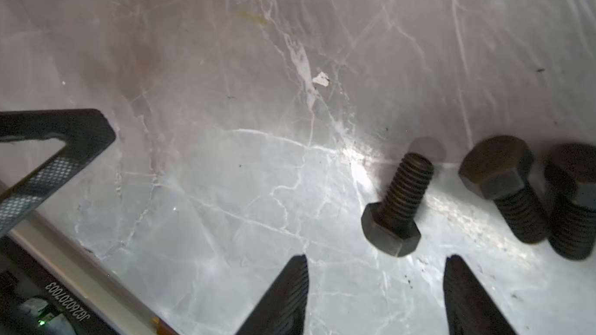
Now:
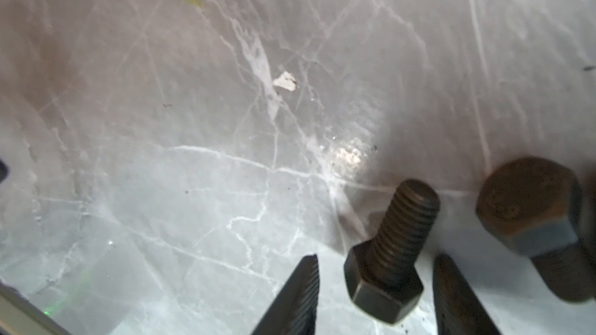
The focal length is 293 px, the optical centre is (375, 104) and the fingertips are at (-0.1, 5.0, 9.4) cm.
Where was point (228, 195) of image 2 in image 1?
[273, 168]
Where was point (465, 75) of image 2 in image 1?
[453, 75]
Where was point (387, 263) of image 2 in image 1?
[394, 213]
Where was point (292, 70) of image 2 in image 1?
[326, 71]
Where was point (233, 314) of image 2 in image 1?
[269, 269]
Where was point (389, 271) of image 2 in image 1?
[395, 219]
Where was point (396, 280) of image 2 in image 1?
[401, 225]
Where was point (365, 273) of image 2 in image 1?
[377, 219]
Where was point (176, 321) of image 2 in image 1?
[222, 277]
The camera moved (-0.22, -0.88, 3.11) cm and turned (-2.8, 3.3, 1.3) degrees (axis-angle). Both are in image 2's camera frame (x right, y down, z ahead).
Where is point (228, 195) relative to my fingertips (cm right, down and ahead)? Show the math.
Same point in image 1: (273, 168)
Lens distortion: small
With the camera's turn undone = (273, 168) rotated by (2.8, -3.3, -1.3) degrees = (256, 157)
Parallax in y = 157 − 195 = -38 px
Pixels from centre = 157 − 104 = 53 px
Depth = (focal length × move down − pixels from centre × move ahead) ÷ parallax = (293 × (-0.88) − 53 × 3.11) ÷ (-38) = (-257.84 − 164.83) ÷ (-38) = -422.67 ÷ (-38) = 11.1 cm
Right of the camera ≈ -5.6 cm
Down from the camera ≈ 3.3 cm
From the fingertips = (right, down, depth) − fingertips = (-5.6, 3.3, 11.1) − (-0.1, 5.0, 9.4) = (-5.5, -1.7, 1.7) cm
If I closed now, would that point be between the fingertips? no
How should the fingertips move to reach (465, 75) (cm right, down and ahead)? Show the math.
Same point in image 1: (453, 75)
Lens distortion: small
With the camera's turn undone = (453, 75) rotated by (2.8, -3.3, -1.3) degrees = (435, 59)
Parallax in x = 435 − 465 = -30 px
Pixels from centre = 435 − 375 = 60 px
Depth = (focal length × move right − pixels from centre × move ahead) ÷ parallax = (293 × (-0.22) − 60 × 3.11) ÷ (-30) = (-64.46 − 186.6) ÷ (-30) = -251.06 ÷ (-30) = 8.4 cm
Right of the camera = (x − centre x) × depth ÷ focal length = (465 − 375) × 8.4 ÷ 293 = 2.6 cm
Down from the camera = (y − centre y) × depth ÷ focal length = (75 − 104) × 8.4 ÷ 293 = -0.8 cm
From the fingertips = (right, down, depth) − fingertips = (2.6, -0.8, 8.4) − (-0.1, 5.0, 9.4) = (2.7, -5.8, -1.0) cm
If I closed now, would that point be between the fingertips? no
